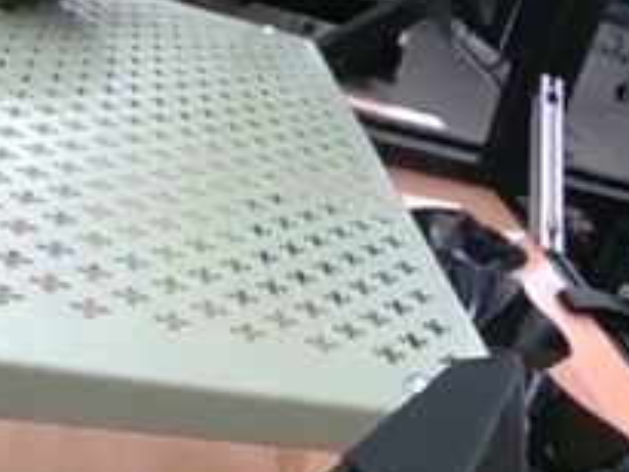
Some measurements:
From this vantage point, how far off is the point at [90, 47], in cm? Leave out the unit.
38

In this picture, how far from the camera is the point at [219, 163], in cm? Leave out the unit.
31

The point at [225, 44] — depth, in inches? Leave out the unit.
17

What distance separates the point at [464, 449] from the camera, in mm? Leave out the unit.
78

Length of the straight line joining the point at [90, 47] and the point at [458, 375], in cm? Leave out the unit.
31

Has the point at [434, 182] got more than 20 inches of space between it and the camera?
Yep.

